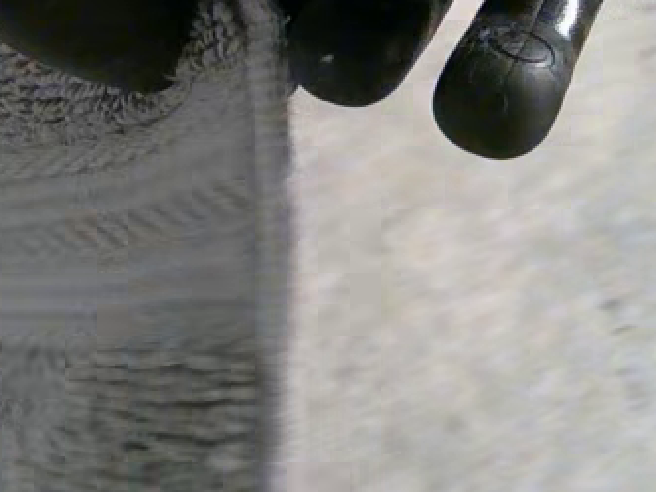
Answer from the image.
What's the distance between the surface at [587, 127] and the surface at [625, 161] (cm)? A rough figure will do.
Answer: My estimate is 4 cm.
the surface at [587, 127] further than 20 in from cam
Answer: Yep
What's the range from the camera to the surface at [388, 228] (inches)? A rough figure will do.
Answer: Roughly 27 in from the viewpoint.
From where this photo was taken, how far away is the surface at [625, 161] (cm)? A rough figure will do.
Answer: Roughly 72 cm from the viewpoint.
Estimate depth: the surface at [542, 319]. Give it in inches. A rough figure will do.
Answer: Depth: 28 in.
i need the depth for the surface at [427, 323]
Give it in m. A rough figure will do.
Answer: I'd estimate 0.70 m.
